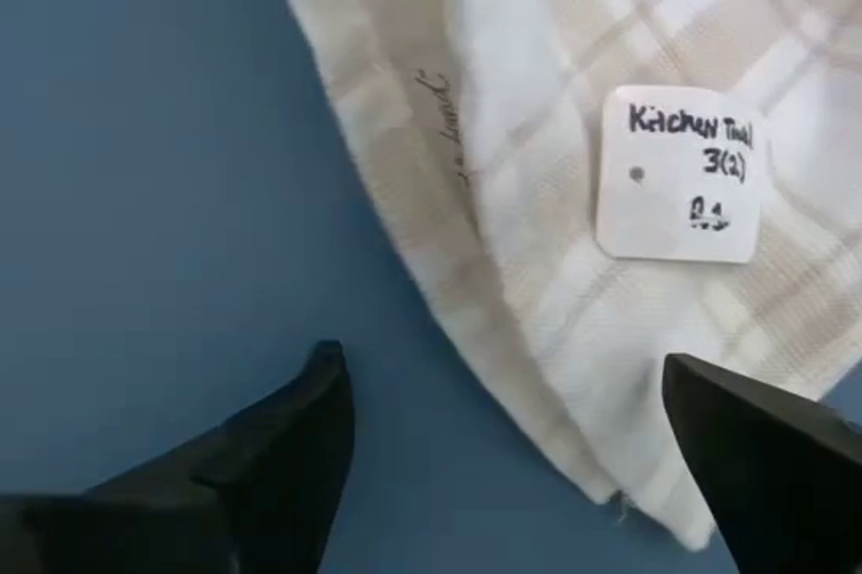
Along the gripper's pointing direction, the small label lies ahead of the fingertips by 2cm.
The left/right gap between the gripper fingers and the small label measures 4cm to the right.
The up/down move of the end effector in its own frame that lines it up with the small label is 4cm up.
